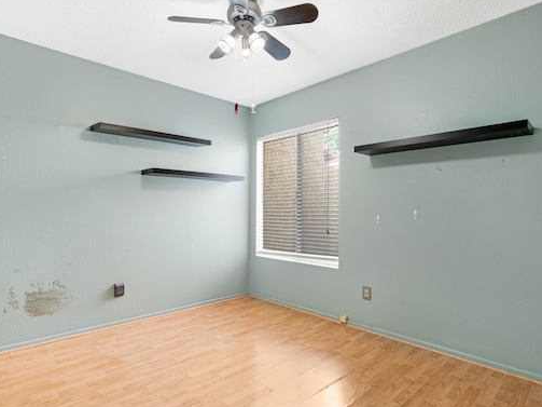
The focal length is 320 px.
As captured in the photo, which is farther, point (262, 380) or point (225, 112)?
point (225, 112)

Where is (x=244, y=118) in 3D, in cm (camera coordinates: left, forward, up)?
(38, 431, 116)

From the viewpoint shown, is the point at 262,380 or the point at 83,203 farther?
the point at 83,203

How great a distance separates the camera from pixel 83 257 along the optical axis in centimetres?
289

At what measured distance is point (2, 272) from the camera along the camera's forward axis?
2472 millimetres

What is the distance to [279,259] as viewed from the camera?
156 inches

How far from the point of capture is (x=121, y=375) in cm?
217

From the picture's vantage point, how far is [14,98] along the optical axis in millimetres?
2546

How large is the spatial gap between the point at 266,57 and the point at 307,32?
0.51m

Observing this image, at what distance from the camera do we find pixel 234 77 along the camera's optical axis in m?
3.36

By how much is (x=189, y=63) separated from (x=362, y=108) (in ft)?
5.76

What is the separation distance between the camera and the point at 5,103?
2.51 metres

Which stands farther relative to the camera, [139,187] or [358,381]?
[139,187]

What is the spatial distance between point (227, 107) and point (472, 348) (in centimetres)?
351

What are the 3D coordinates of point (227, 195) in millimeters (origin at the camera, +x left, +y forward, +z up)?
(567, 4097, 99)

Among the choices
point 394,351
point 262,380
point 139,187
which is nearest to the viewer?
point 262,380

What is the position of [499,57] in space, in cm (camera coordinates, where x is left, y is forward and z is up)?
(-168, 247, 108)

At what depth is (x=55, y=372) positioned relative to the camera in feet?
7.10

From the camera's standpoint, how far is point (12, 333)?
250 cm

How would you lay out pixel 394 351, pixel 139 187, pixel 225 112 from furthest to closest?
pixel 225 112
pixel 139 187
pixel 394 351

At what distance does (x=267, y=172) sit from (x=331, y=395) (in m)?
2.83

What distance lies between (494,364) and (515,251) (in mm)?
837

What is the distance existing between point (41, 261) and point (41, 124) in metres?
1.20
